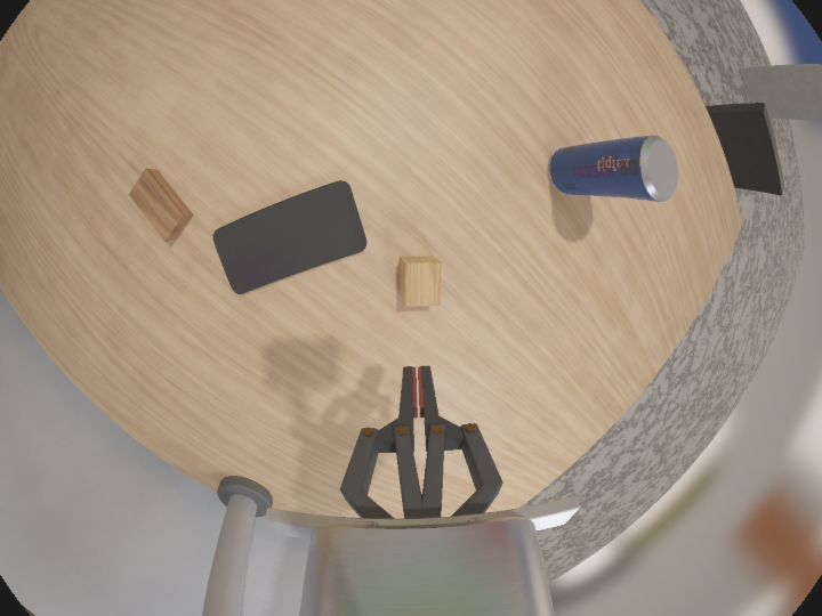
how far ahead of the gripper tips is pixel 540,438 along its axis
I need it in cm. 12.3 centimetres
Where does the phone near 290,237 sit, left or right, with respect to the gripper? Left
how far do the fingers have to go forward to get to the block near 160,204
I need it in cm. 10.3 centimetres
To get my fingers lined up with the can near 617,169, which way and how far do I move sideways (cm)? 15.9 centimetres right
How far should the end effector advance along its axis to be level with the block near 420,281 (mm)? 109 millimetres
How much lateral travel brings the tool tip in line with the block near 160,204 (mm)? 239 millimetres left
